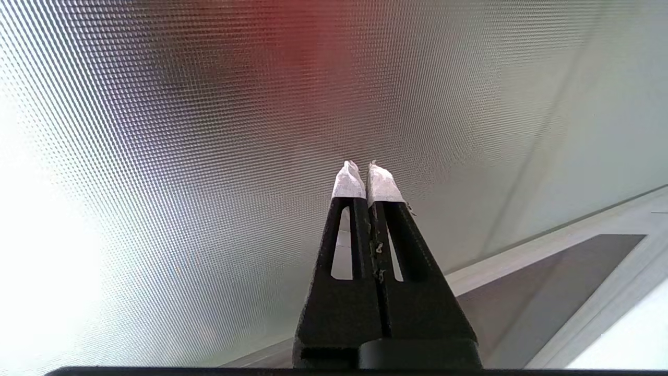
Less than 14 centimeters from the camera: is that where the spot at pixel (x=620, y=168) is?
a: Yes
b: No

b

